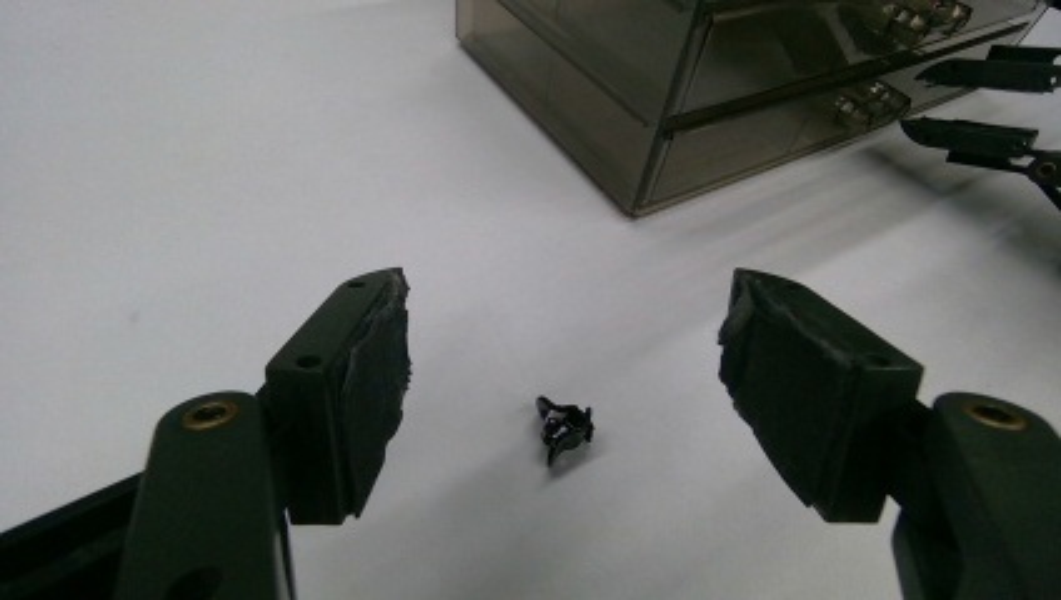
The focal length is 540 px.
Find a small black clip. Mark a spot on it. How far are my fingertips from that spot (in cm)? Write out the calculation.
Where the fingertips would meet: pixel (579, 331), depth ~ 11.2 cm
Small black clip: pixel (566, 426), depth ~ 12.6 cm
Ahead = object depth - fingertip depth = 12.6 - 11.2 = 1.4 cm
Right of the fingertips ~ -0.2 cm
Down from the fingertips ~ 2.3 cm
Straight-line distance = sqrt(ahead**2 + right**2 + down**2) = sqrt(1.4**2 + (-0.2)**2 + 2.3**2) = 2.7 cm
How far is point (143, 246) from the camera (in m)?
0.155
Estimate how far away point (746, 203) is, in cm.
19.9
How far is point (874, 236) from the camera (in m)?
0.196
